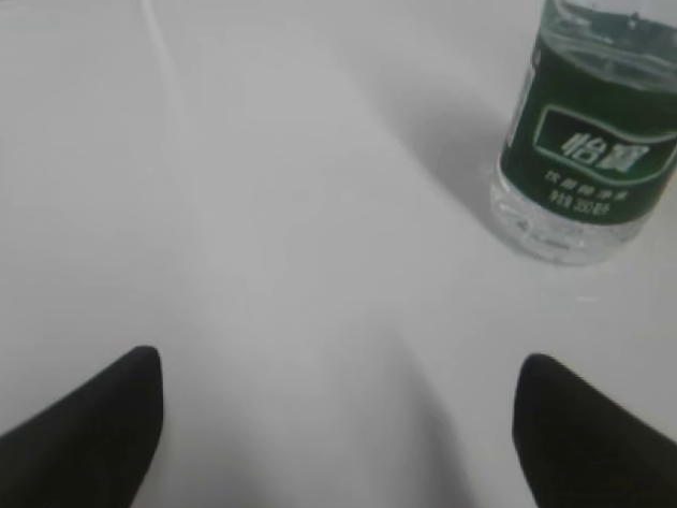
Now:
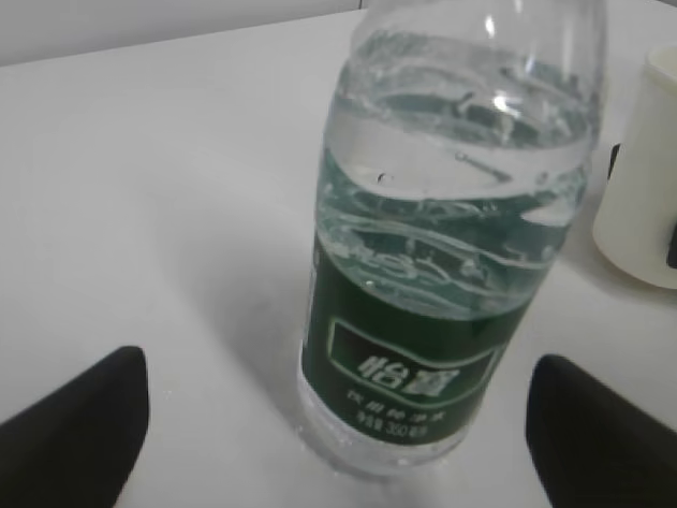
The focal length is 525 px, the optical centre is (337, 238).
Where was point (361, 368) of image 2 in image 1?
[564, 147]
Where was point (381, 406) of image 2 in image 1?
[574, 183]
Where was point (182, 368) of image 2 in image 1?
[397, 178]
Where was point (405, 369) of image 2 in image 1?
[603, 144]
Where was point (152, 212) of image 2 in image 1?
[368, 72]
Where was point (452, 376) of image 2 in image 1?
[642, 152]
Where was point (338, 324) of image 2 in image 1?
[550, 110]
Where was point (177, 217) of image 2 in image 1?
[387, 78]
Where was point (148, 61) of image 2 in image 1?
out of view
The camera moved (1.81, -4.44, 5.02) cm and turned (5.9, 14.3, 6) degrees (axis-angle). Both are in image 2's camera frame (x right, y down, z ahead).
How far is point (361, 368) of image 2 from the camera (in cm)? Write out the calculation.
Same point in image 1: (564, 147)
Lens distortion: small
Without the rotation = (564, 147) rotated by (-5.9, -14.3, -6) degrees = (412, 192)
Disparity in y = 192 - 368 = -176 px
Pixels from centre = 192 - 238 = -46 px
Depth = (focal length · move down - pixels from centre · move ahead) / disparity = (525 · (-4.44) - (-46) · 5.02) / (-176) = (-2331 - (-230.92)) / (-176) = -2100.08 / (-176) = 11.9 cm
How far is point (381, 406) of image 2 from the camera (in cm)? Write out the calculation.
Same point in image 1: (574, 183)
Lens distortion: small
Without the rotation = (574, 183) rotated by (-5.9, -14.3, -6) degrees = (425, 224)
Disparity in y = 224 - 406 = -182 px
Pixels from centre = 224 - 238 = -14 px
Depth = (focal length · move down - pixels from centre · move ahead) / disparity = (525 · (-4.44) - (-14) · 5.02) / (-182) = (-2331 - (-70.28)) / (-182) = -2260.72 / (-182) = 12.4 cm
